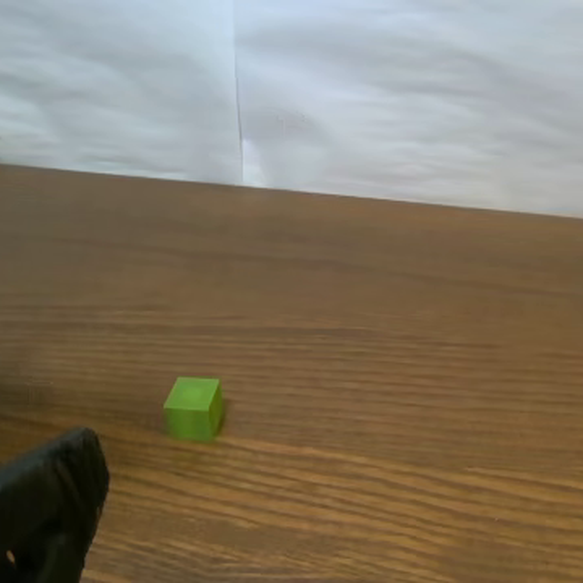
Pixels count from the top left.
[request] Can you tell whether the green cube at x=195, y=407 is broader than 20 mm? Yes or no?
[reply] Yes
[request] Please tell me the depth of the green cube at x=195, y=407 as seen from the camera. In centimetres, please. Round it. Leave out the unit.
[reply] 31
